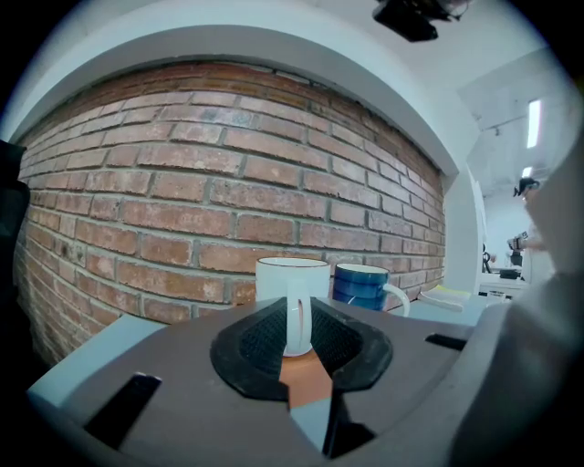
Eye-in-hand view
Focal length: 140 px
The estimated distance from the white cup at (293,281) to the handle at (298,325) is 3.5 cm.
The depth of the white cup at (293,281) is 10.9 cm.
As the crow flies, the brick wall at (229,183) to pixel (185,229) is 11.2 cm.
Relative to the camera, the handle at (298,325) sits at a depth of 9.4 cm.
